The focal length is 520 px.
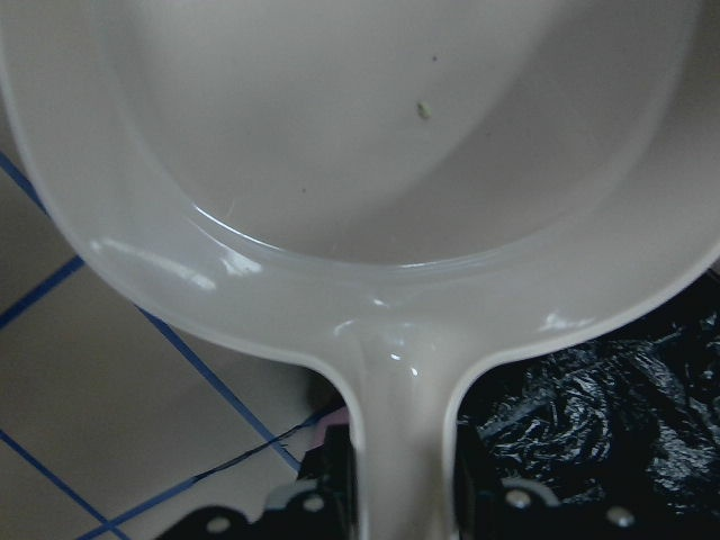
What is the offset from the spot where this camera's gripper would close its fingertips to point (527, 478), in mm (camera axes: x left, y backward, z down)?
(-123, -268, 113)

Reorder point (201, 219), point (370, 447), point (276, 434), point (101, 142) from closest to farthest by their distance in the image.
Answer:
point (370, 447), point (101, 142), point (201, 219), point (276, 434)

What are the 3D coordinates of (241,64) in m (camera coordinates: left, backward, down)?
(0.045, -0.196, -0.077)

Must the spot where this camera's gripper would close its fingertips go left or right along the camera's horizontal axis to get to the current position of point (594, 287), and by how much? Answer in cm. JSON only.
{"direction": "right", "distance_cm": 6.1}

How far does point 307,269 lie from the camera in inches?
8.18

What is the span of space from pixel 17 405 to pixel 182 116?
17.75 inches

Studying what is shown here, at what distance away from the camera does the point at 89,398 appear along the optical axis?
49.9 cm

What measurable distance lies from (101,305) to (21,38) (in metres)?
0.343

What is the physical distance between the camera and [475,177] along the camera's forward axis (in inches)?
8.06

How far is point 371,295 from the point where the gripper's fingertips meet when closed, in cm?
6.0

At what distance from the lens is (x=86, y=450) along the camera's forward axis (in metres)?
0.527

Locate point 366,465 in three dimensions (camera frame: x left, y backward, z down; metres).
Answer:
(-0.001, -0.144, 0.054)

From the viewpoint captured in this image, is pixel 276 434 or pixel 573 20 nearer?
pixel 573 20

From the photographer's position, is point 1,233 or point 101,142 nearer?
point 101,142

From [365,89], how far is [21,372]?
465 millimetres

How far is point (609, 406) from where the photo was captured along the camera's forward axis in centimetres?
38.3

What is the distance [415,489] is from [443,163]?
120mm

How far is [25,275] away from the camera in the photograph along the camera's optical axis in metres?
0.448

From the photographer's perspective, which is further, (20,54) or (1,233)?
(1,233)

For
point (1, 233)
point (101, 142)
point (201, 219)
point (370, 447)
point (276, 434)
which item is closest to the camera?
point (370, 447)

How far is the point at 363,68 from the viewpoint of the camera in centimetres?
19.7

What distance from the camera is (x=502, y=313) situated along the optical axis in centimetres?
17.0

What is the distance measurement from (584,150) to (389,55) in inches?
3.20

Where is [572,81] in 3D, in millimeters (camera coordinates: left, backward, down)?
(-78, -194, -70)

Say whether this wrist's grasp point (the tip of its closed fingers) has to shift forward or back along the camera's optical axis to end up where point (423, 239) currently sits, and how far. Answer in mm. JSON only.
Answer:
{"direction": "forward", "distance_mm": 48}

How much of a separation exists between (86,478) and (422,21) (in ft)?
1.840

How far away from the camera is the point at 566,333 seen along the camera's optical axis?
0.152 metres
